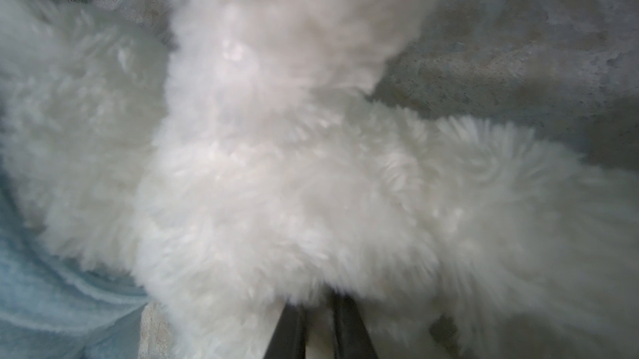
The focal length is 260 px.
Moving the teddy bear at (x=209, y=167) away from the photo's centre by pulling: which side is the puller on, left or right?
left

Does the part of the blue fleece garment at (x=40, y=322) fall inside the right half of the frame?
no

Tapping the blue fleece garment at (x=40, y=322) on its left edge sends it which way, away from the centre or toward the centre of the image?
toward the centre

